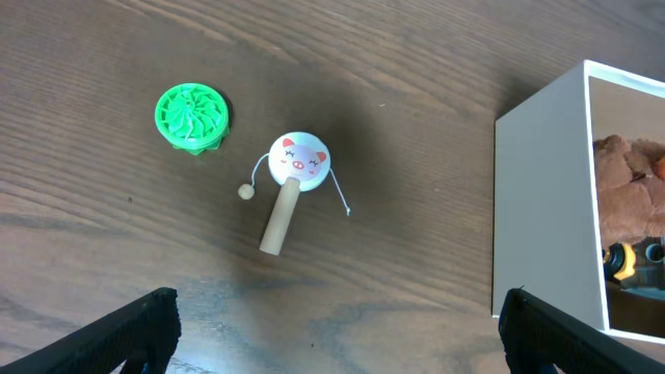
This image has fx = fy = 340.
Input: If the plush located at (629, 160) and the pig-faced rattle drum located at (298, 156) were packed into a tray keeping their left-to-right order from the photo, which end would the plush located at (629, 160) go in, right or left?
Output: Right
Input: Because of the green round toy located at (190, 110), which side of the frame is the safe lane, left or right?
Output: Right
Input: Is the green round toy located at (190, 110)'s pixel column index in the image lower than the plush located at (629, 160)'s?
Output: Yes
